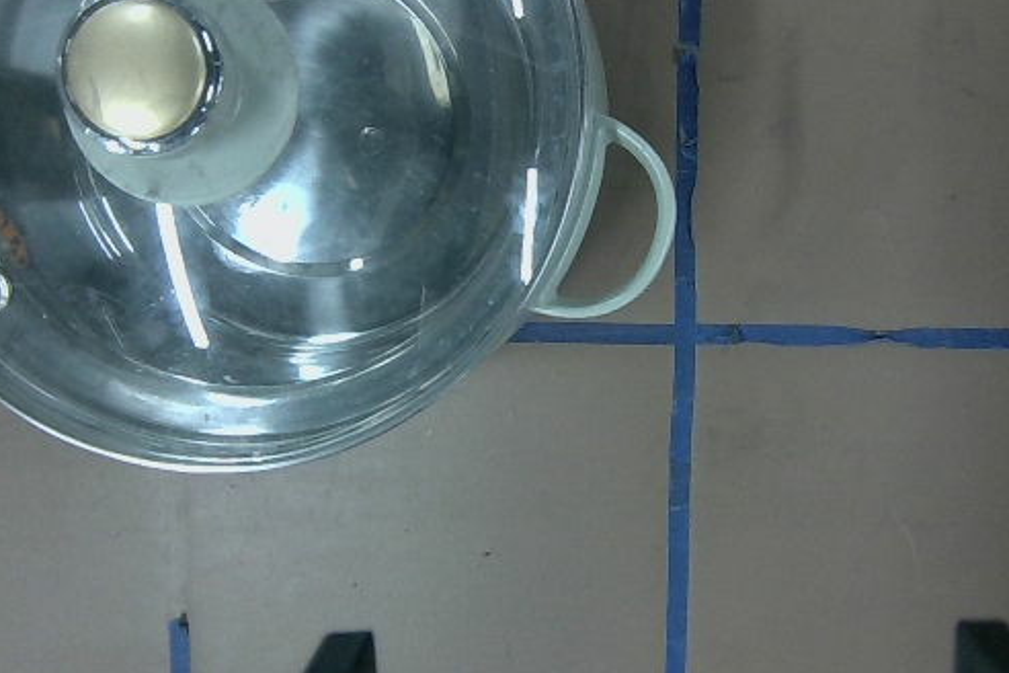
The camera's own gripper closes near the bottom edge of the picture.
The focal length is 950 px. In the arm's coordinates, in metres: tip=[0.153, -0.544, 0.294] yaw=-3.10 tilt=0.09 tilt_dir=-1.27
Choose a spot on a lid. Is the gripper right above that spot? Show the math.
Lid: pixel (263, 97)
Where the gripper would land: (630, 405)
Gap right in the picture ≈ -0.106 m
Gap up in the picture ≈ 0.116 m
Picture right, in the arm's axes = (cos(yaw), sin(yaw)) = (cos(-3.10), sin(-3.10)) = (-0.999, -0.042)
Picture up, in the arm's axes = (-sin(yaw), cos(yaw)) = (0.042, -0.999)
Move = gap right * picture right + gap up * picture up = -0.106 * (-0.999, -0.042) + 0.116 * (0.042, -0.999) = (0.111, -0.111) m
Target = tip + move = (0.153, -0.544) + (0.111, -0.111) = (0.264, -0.655) m
Length of the move = sqrt(0.111^2 + (-0.111)^2) = 0.157 m
Lined up (within 0.02 m)? 0.157 >= 0.02, so no
